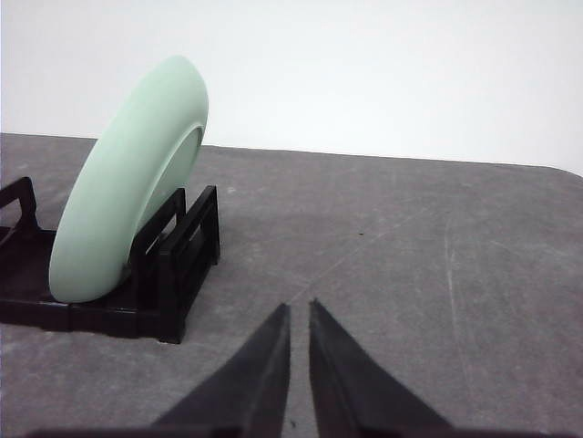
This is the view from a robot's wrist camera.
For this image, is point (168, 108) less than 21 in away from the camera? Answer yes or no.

Yes.

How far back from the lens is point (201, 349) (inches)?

11.7 in.

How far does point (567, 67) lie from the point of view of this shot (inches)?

25.4 in.

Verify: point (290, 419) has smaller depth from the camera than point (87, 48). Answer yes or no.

Yes.

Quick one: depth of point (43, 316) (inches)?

12.0 in.

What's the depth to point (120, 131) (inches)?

8.9 in.

